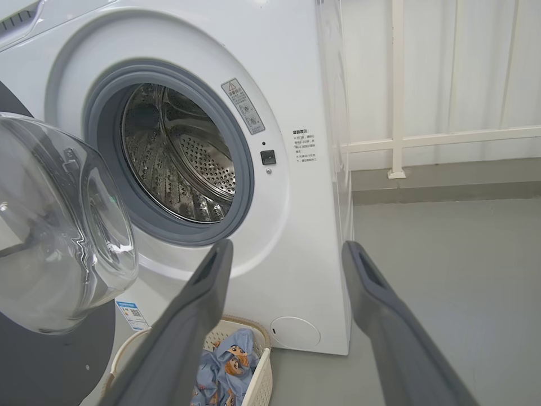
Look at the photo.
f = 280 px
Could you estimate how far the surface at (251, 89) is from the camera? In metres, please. about 0.378 m
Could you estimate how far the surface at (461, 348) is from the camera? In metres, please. about 0.560 m
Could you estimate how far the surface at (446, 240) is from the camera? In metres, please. about 0.890 m
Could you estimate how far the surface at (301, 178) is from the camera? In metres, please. about 0.404 m
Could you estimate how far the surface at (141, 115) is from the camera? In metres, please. about 0.636 m
